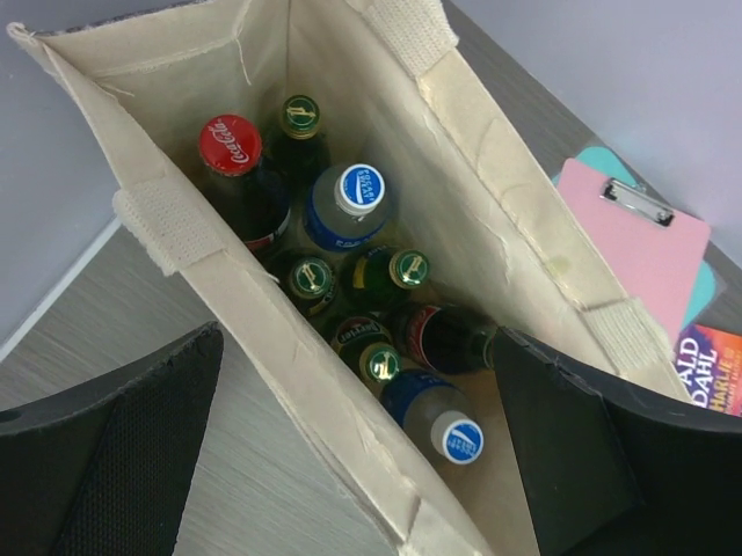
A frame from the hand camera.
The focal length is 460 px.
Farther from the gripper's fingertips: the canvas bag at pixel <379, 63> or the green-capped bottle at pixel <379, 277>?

the green-capped bottle

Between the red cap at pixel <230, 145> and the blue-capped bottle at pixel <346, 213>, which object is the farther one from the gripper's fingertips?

the blue-capped bottle

